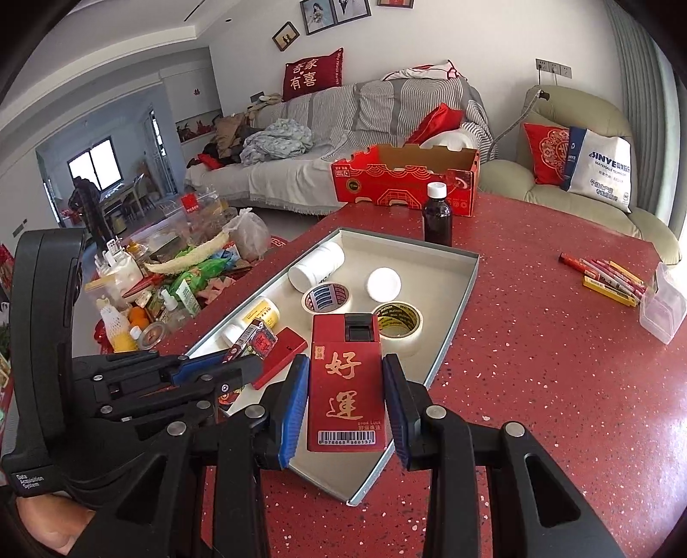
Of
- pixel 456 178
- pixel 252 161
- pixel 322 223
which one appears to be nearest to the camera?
pixel 456 178

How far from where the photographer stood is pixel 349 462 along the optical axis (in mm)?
167

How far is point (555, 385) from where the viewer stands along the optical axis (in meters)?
0.17

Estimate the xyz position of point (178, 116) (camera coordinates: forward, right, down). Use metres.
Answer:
(2.949, -2.735, -2.909)

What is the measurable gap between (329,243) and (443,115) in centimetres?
104.3

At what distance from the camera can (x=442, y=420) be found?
7.2cm

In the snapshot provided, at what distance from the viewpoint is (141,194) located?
357.3 cm

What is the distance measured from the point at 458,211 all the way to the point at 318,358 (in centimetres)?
43.1

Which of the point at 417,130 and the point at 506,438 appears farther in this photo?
the point at 417,130

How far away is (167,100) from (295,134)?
3301 millimetres

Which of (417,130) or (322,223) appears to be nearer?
(322,223)

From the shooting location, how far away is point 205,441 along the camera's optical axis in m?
0.07

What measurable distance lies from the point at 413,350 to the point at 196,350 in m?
0.21

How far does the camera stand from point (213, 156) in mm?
2125

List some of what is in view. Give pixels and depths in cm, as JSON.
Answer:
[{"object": "red card box", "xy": [346, 386], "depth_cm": 11.0}, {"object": "counter", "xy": [537, 344], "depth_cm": 21.5}]

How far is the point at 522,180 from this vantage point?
2.656 feet

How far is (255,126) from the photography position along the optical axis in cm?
213.9

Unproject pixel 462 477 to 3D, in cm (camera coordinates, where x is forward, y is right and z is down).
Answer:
(4.8, 2.8, 4.5)
